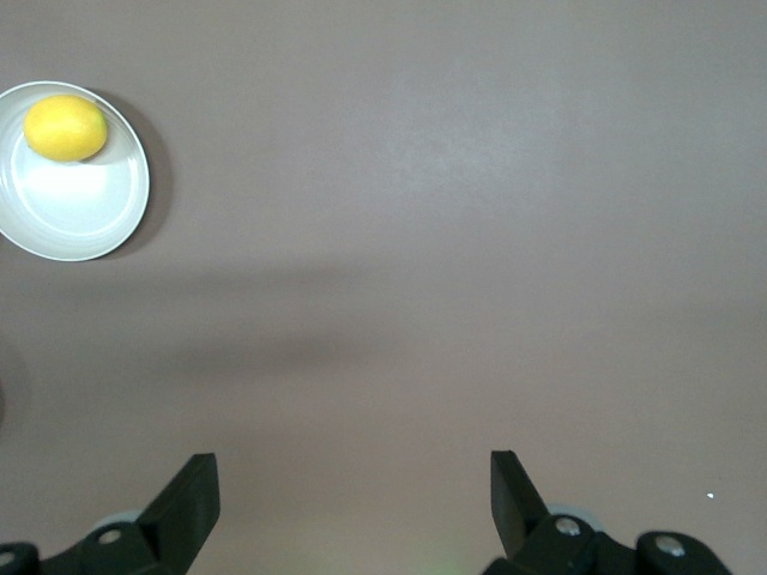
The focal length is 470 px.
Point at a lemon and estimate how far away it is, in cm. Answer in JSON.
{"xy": [65, 126], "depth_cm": 46.9}
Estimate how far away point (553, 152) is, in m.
0.546
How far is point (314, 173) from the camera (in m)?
0.547
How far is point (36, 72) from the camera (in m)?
0.521
